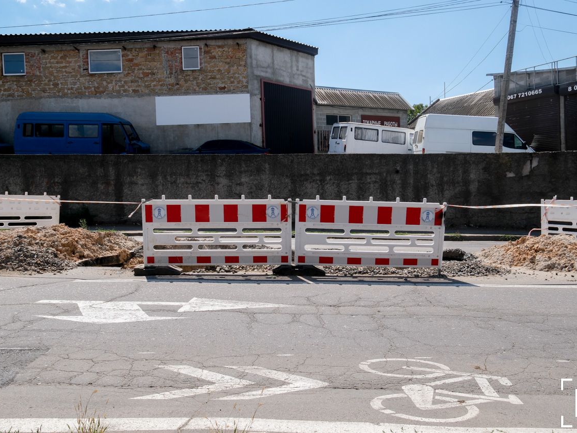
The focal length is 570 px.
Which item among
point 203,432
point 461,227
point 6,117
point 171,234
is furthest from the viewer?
point 6,117

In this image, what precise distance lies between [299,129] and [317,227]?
69.5 feet

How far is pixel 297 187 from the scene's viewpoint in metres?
18.0

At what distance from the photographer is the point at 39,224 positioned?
1199cm

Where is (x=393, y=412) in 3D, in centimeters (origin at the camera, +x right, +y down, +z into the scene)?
(73, 137, 399)

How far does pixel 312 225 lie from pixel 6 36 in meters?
24.5

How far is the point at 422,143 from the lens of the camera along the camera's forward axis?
2397cm

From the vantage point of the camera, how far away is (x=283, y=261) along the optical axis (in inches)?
364

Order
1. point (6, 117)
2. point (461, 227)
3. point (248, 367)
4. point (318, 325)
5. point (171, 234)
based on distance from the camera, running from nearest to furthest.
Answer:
1. point (248, 367)
2. point (318, 325)
3. point (171, 234)
4. point (461, 227)
5. point (6, 117)

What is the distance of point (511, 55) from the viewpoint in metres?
22.3

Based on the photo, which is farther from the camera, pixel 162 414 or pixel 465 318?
pixel 465 318

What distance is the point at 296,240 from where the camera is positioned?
926cm

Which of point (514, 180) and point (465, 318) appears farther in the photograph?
point (514, 180)

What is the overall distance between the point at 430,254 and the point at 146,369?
564 cm

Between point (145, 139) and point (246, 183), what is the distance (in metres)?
11.8

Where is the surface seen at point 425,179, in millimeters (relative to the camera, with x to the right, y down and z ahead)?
(4305, -1175, 17924)

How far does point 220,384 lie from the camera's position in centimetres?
443

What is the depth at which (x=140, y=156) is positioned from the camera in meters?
18.0

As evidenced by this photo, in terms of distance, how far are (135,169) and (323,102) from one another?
82.7 feet

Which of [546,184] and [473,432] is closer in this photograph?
[473,432]

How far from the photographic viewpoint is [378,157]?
59.0 ft

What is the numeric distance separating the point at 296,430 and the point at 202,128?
25.0m

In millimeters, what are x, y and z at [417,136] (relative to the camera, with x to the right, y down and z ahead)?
(5580, -3452, 24813)
